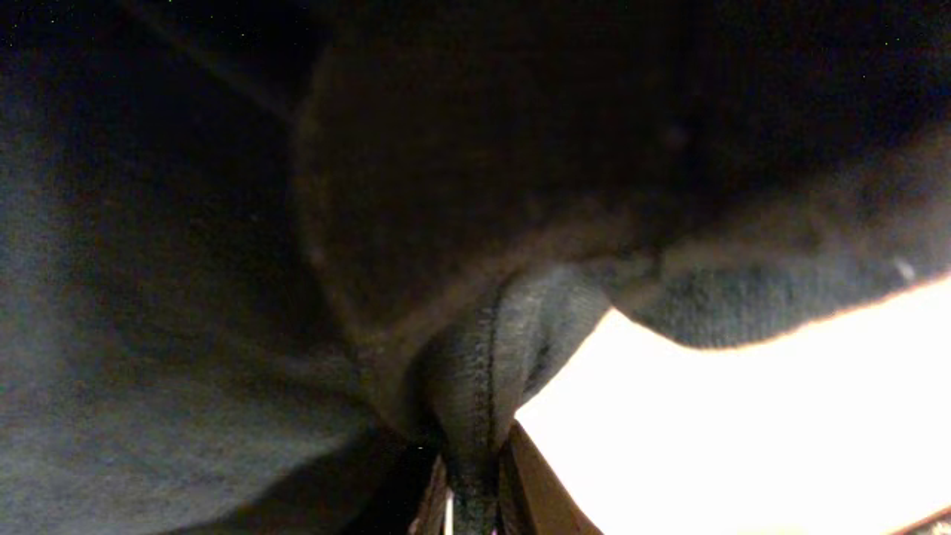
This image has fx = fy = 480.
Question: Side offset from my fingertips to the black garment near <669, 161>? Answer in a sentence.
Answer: Centering the tool tip on the black garment near <669, 161> calls for a sideways translation of 5.6 centimeters to the right.

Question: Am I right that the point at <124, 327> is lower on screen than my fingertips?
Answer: No.

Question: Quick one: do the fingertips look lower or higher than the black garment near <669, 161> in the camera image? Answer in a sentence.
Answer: In the camera image, the fingertips appear lower than the black garment near <669, 161>.

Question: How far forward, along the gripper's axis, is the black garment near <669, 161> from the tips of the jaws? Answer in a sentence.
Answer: Projected onto the approach axis, the distance from the fingertips to the black garment near <669, 161> comes to 6.5 centimeters.

